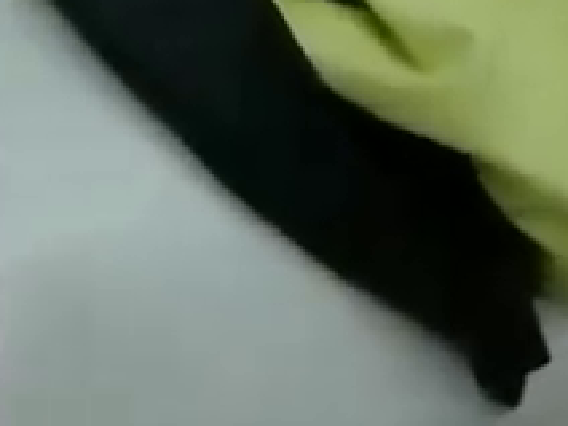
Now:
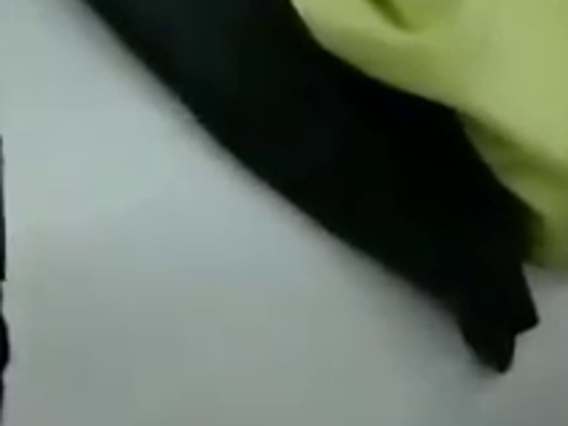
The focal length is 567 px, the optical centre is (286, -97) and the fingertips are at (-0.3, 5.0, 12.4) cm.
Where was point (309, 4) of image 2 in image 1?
[314, 40]
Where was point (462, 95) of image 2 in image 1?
[475, 138]
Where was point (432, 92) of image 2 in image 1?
[445, 136]
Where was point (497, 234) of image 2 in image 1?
[509, 276]
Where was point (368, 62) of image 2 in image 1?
[377, 104]
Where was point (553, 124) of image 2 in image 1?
[567, 162]
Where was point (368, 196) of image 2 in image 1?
[379, 240]
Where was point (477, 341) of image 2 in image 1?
[487, 381]
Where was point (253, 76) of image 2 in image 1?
[255, 110]
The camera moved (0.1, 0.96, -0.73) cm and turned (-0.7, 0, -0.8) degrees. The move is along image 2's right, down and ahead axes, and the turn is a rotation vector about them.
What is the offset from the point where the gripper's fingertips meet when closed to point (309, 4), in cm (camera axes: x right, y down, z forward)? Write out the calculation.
Match in image 1: (314, 40)
Lens distortion: too large to triangulate
Depth ≈ 20.9 cm
Right of the camera = (x − centre x) × depth ÷ focal length = (309 − 286) × 20.9 ÷ 567 = 0.8 cm
Down from the camera = (y − centre y) × depth ÷ focal length = (4 − (-97)) × 20.9 ÷ 567 = 3.7 cm
From the fingertips = (right, down, depth) − fingertips = (0.8, 3.7, 20.9) − (-0.3, 5.0, 12.4) = (1.1, -1.3, 8.5) cm
Would closing now pinch that exact spot? no
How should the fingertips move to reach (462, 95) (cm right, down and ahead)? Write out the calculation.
Match in image 1: (475, 138)
Lens distortion: too large to triangulate
Depth ≈ 15.3 cm
Right of the camera ≈ 5.1 cm
Down from the camera ≈ 5.6 cm
From the fingertips = (right, down, depth) − fingertips = (5.1, 5.6, 15.3) − (-0.3, 5.0, 12.4) = (5.4, 0.6, 2.9) cm
Would closing now pinch that exact spot? no
